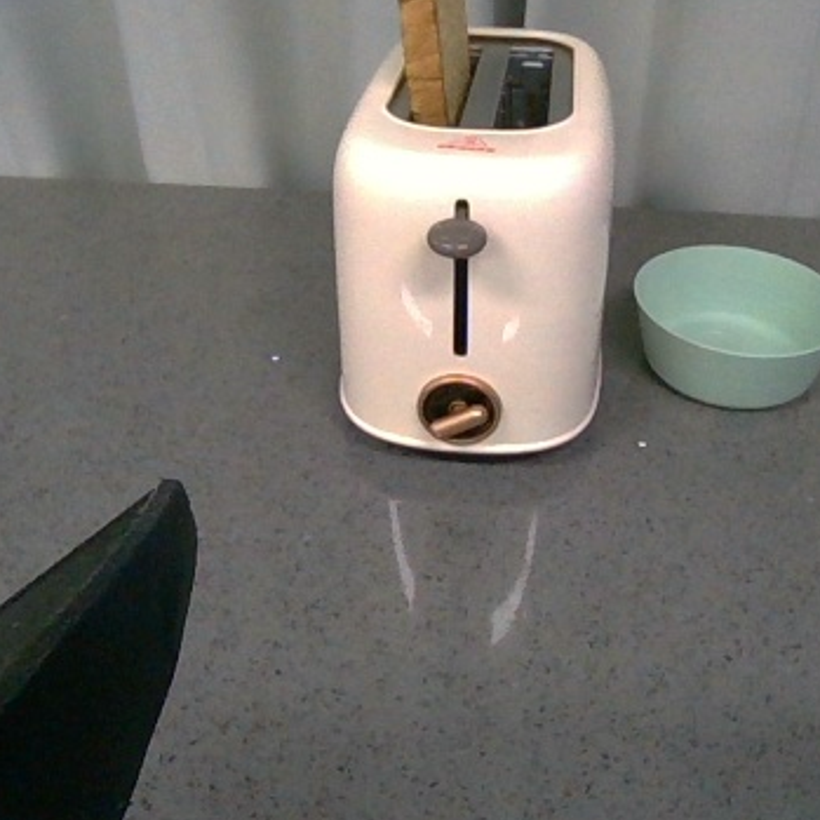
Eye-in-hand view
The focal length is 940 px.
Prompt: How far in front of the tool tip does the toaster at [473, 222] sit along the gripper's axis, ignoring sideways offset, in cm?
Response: Looking down the gripper's axis, the fingertips are behind the toaster at [473, 222] by 27.6 cm.

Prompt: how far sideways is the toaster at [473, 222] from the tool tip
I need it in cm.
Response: For the fingers to line up with the toaster at [473, 222], the hand should shift 0.9 cm to the left.

